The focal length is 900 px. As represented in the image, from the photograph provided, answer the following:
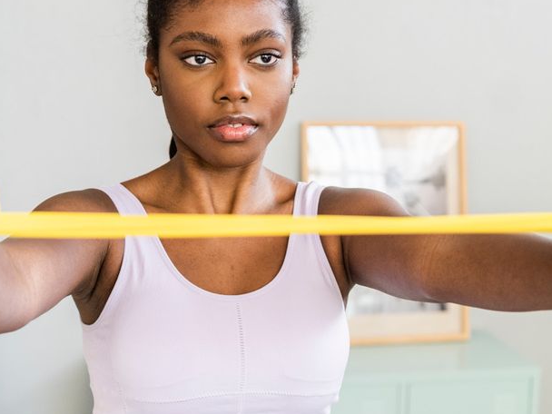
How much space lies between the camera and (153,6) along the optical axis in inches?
44.7

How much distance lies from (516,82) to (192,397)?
2689mm

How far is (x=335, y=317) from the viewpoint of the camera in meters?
1.11

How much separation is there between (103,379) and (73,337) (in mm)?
2162

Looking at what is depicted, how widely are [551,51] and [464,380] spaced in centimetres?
133

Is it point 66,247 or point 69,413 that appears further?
point 69,413

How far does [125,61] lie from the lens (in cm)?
310

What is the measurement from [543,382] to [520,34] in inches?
53.0

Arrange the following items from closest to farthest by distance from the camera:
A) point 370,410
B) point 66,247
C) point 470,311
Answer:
1. point 66,247
2. point 370,410
3. point 470,311

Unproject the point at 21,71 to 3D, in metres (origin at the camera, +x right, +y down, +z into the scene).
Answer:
(-0.86, -0.46, 3.03)

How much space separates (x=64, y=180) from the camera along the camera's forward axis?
10.1 ft

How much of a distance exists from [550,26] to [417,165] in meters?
0.74

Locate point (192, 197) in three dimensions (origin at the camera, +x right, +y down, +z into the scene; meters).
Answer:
(-0.11, -0.01, 1.15)

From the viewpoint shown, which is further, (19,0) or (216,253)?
(19,0)

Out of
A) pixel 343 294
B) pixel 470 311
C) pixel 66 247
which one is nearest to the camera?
pixel 66 247

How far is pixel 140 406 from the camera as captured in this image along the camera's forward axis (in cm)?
104

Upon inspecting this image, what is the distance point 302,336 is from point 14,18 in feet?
7.48

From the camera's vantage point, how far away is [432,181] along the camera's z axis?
3331mm

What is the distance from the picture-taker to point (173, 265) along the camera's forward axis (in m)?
1.08

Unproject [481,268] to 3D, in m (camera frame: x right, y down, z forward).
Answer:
(0.23, 0.07, 1.01)

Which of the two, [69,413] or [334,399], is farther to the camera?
[69,413]

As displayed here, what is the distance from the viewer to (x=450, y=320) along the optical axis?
3.33m

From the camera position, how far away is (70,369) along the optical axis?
3155mm
